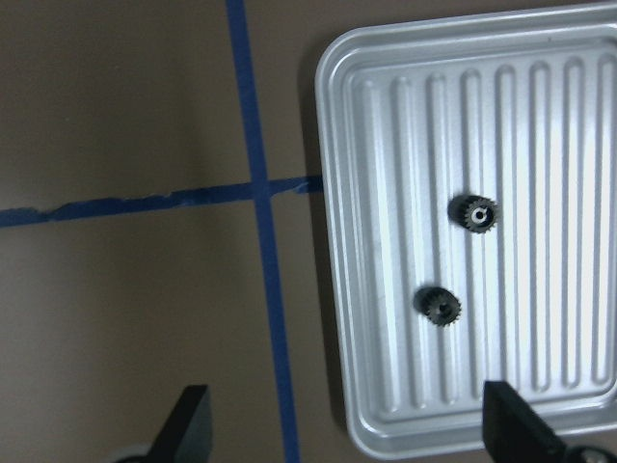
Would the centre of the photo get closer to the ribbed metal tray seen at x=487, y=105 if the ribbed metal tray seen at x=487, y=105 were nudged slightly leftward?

yes

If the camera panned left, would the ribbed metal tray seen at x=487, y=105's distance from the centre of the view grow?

yes

